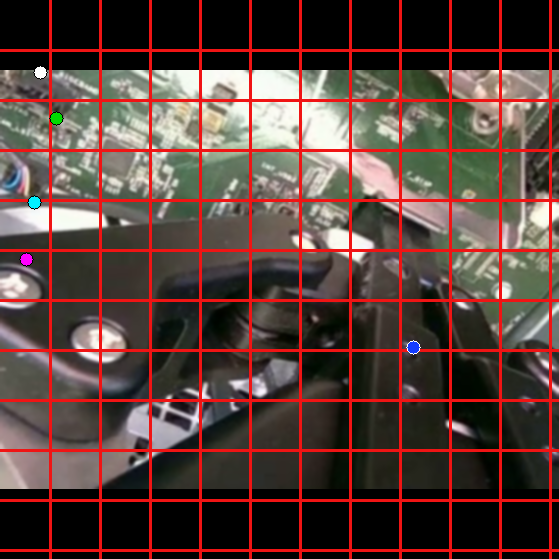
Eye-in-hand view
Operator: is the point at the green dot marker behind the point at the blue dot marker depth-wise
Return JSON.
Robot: {"value": true}
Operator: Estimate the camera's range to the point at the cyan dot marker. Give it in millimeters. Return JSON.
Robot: {"value_mm": 215}
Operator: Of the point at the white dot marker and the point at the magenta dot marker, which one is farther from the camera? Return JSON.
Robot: {"value": "point at the white dot marker"}
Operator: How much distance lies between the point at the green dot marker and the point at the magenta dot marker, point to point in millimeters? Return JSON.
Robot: {"value_mm": 145}
